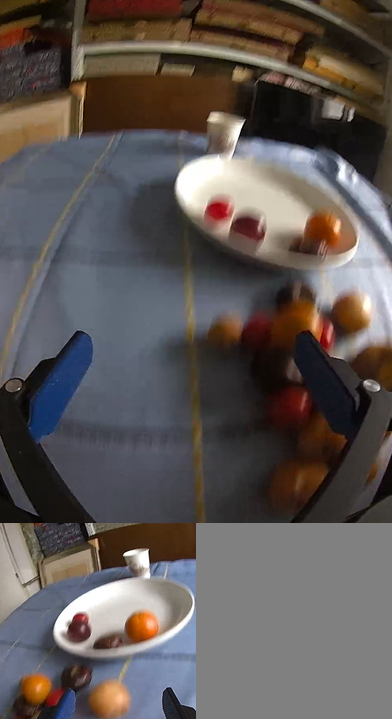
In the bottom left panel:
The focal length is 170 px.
<question>What does the red apple at (79, 629) measure across? Give it in cm.</question>
<answer>Around 3.9 centimeters.</answer>
<question>What's the distance to the white oval plate at (175, 595) from the camera position? Give it in cm.</question>
<answer>Around 31.7 centimeters.</answer>
<question>What distance is the dark fruit at (108, 642) from the camera at? Give it in cm.</question>
<answer>Around 23.3 centimeters.</answer>
